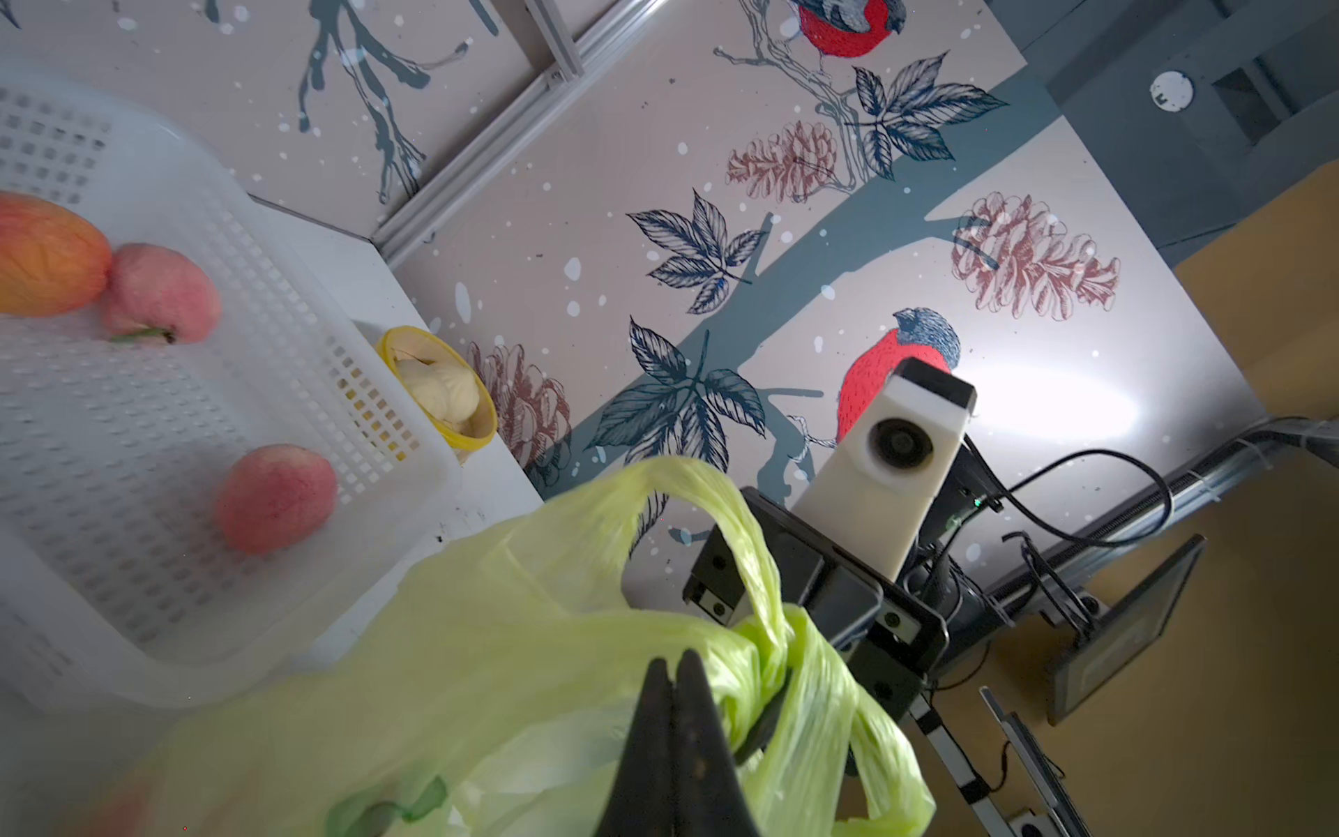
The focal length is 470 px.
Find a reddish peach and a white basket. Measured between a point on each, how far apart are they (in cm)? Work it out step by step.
Reddish peach: pixel (281, 486), depth ≈ 31.1 cm
White basket: pixel (141, 614), depth ≈ 26.1 cm
Gap in the image plane ≈ 7.0 cm
Depth gap = 31.1 - 26.1 = 5.0 cm
Straight-line distance = √(gap in the image plane² + depth gap²) = √(7.0² + 5.0²) = 8.6 cm
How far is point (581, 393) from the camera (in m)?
0.802
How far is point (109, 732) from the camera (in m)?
0.230
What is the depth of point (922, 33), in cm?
68.7
